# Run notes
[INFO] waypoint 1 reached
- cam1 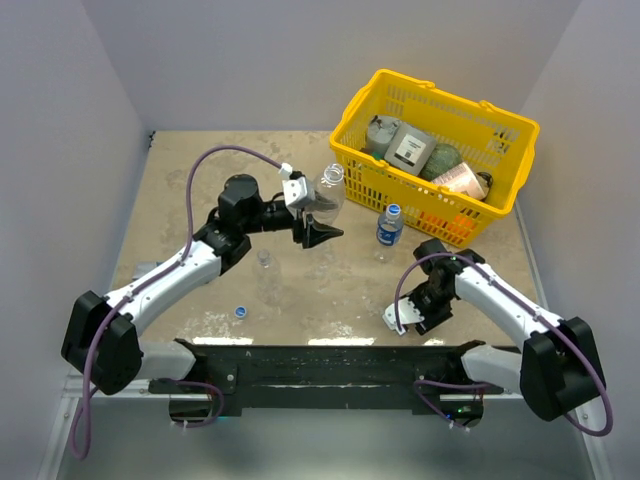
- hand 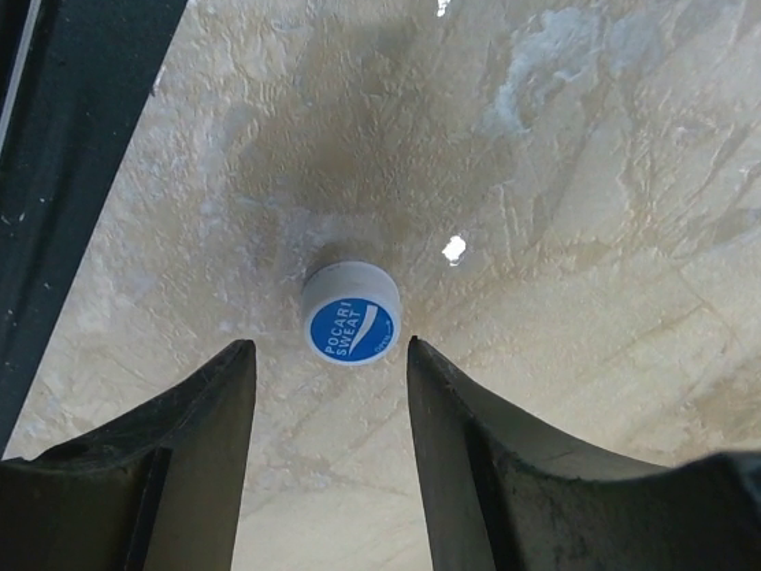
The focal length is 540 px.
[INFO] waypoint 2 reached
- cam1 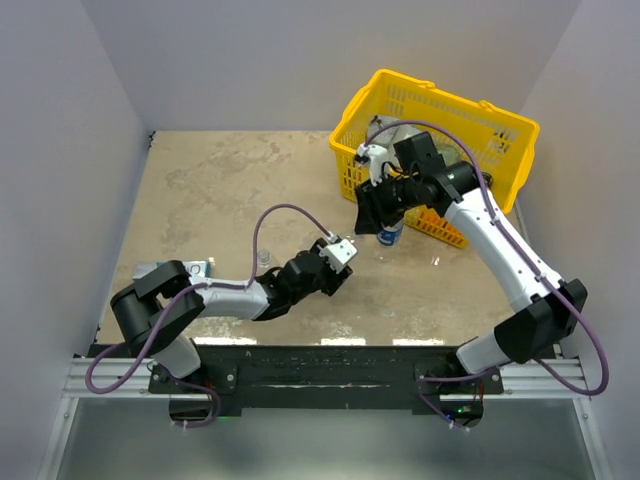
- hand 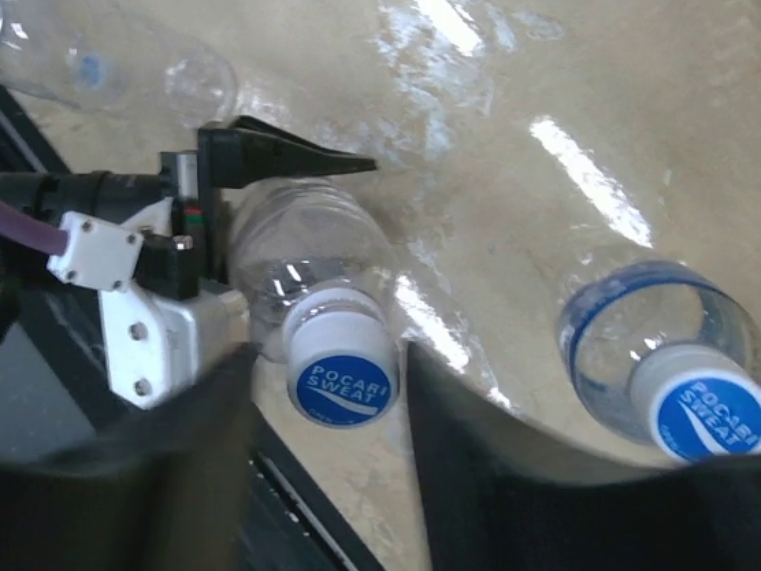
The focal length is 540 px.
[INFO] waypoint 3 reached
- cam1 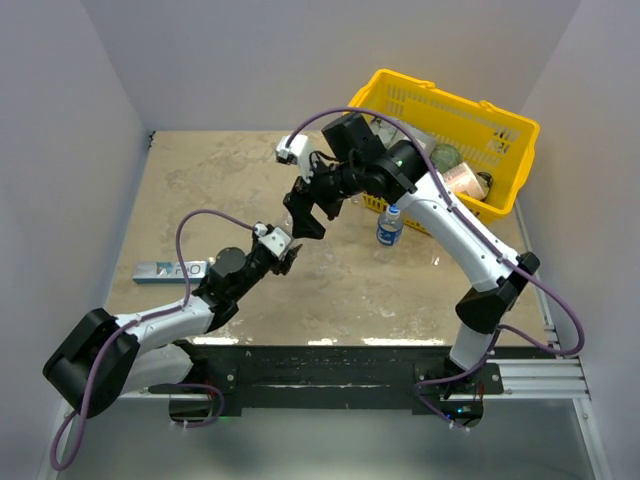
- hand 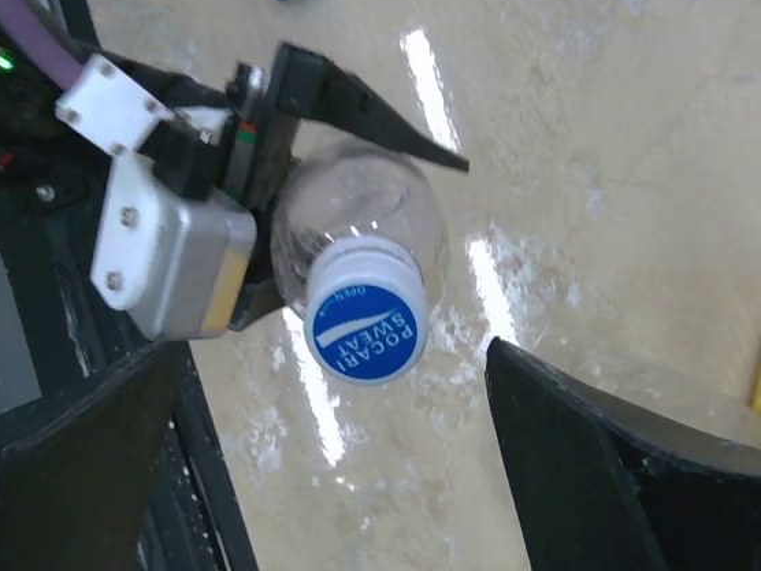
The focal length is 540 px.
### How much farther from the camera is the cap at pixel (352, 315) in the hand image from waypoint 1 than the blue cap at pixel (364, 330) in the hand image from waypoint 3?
1.1 in

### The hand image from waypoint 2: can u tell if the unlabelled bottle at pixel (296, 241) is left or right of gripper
Left

